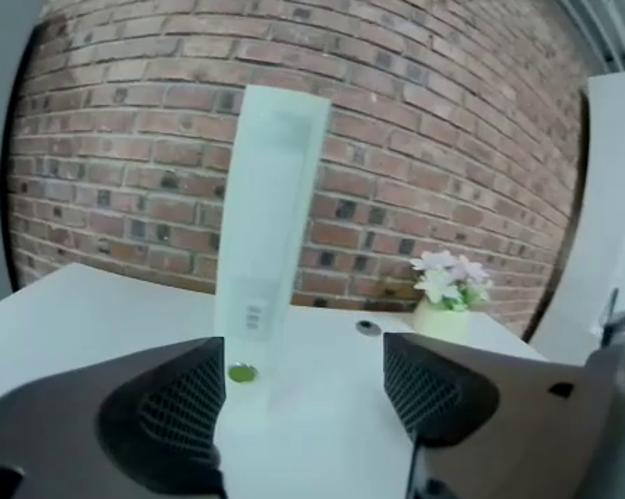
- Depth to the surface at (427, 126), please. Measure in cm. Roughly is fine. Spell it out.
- Forty-one centimetres.
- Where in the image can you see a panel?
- (264, 225)
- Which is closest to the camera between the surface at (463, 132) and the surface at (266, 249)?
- The surface at (266, 249).
